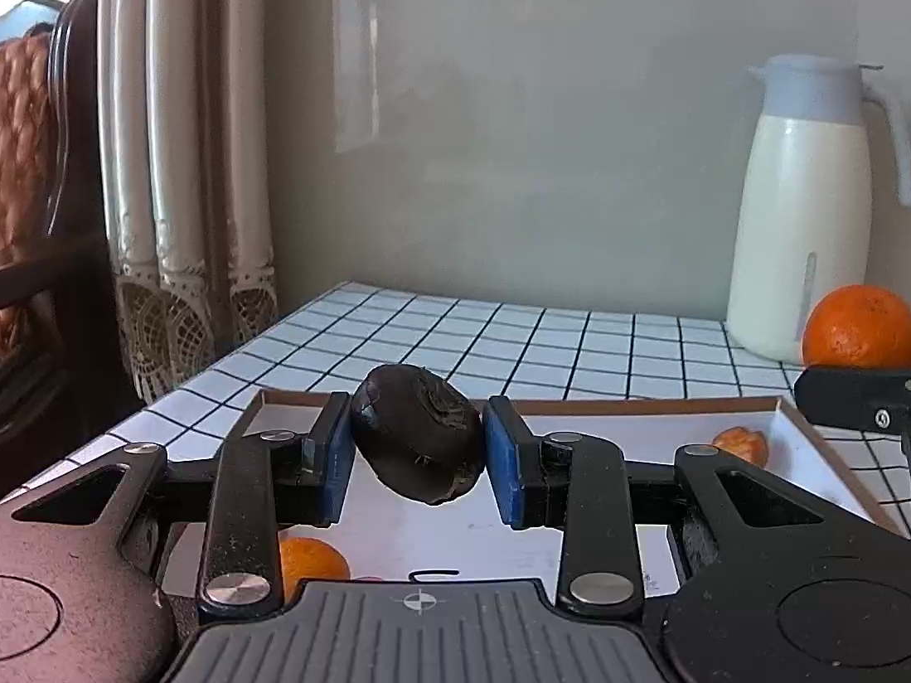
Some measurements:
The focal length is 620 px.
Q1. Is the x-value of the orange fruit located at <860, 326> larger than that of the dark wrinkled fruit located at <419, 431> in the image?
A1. Yes

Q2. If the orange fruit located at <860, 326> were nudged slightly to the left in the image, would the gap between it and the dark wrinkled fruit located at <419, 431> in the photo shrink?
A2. Yes

